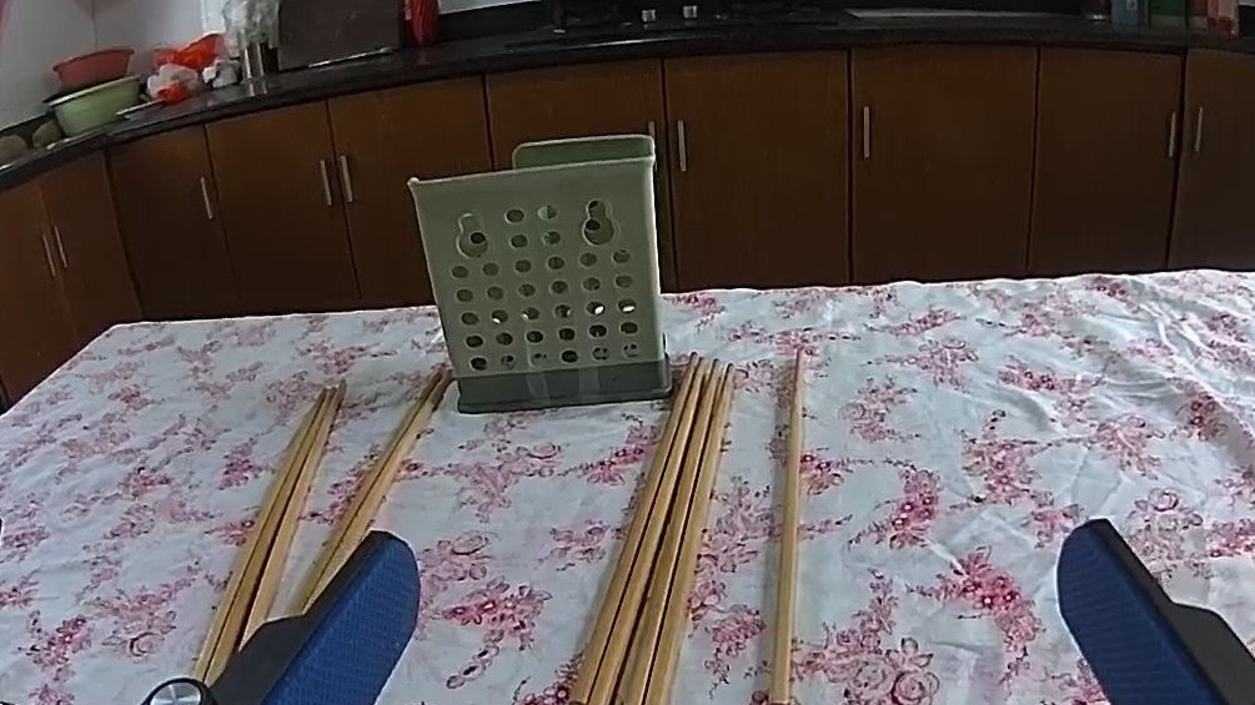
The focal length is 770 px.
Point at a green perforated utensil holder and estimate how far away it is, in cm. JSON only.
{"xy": [543, 253], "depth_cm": 41.2}
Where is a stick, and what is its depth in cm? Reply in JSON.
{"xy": [793, 446], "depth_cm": 39.7}
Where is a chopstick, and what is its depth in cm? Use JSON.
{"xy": [654, 704], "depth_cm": 24.6}
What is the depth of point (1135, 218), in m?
1.673
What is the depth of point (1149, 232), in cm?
168.6
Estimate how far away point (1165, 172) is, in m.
1.625
